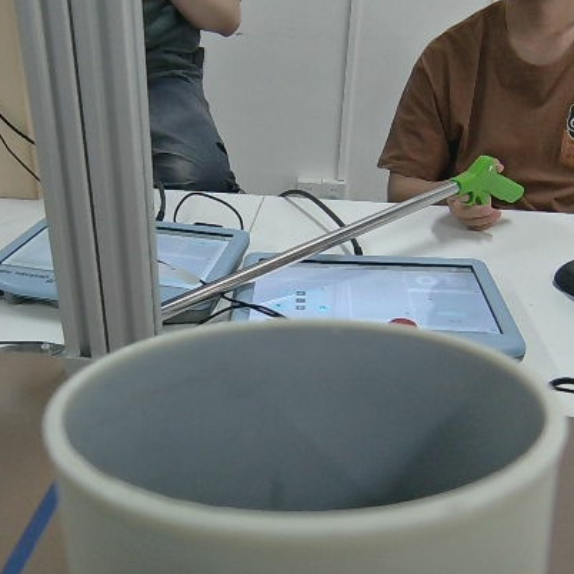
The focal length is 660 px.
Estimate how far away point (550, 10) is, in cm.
113.2
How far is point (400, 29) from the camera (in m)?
2.088
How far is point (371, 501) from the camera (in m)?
0.167
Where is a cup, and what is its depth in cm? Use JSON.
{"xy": [293, 487], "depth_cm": 17.1}
